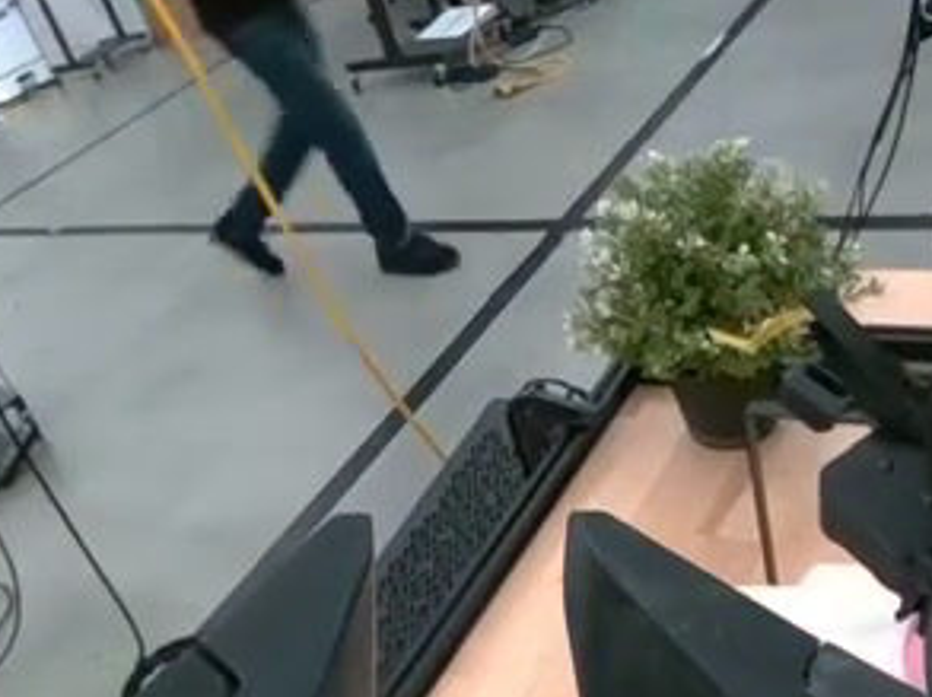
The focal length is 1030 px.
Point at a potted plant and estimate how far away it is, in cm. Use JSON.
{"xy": [710, 246], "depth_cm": 64.6}
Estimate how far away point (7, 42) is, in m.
6.215
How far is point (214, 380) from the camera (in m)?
3.048
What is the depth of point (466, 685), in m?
0.660
